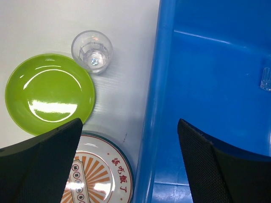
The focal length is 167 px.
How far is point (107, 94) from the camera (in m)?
0.329
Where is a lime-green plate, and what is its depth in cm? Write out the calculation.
Location: (48, 93)
Opposite edges: (5, 103), (91, 81)
Apparent span = sqrt((91 - 5)**2 + (103 - 81)**2) = 89 px
Physical span ~ 15.1 cm
Depth = focal length * physical span / apparent span = 167 * 15.1 / 89 = 28.3 cm
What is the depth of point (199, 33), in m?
0.355
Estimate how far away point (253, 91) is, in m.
0.381
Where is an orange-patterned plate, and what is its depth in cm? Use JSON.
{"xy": [99, 173], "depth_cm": 31.6}
